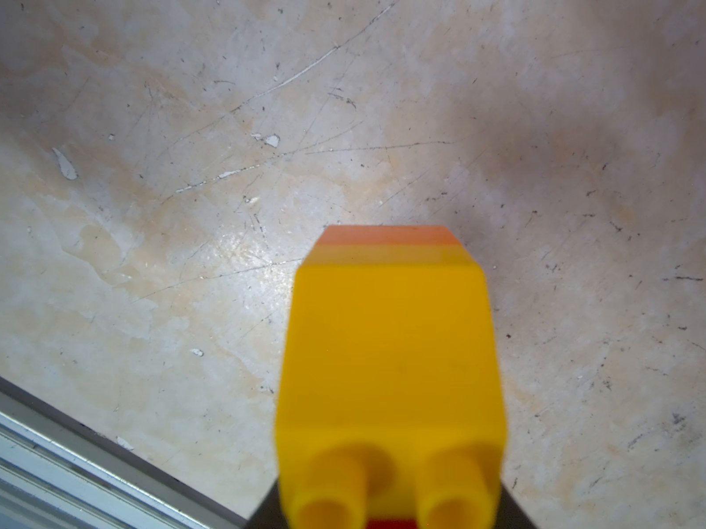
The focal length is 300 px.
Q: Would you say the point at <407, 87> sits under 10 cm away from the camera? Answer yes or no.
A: no
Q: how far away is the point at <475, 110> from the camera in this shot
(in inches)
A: 6 in
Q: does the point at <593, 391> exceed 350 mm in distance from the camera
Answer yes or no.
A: no
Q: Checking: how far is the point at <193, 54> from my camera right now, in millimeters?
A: 161 mm
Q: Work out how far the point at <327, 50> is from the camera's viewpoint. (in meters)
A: 0.15 m
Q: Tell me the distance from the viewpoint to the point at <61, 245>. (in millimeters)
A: 200 mm
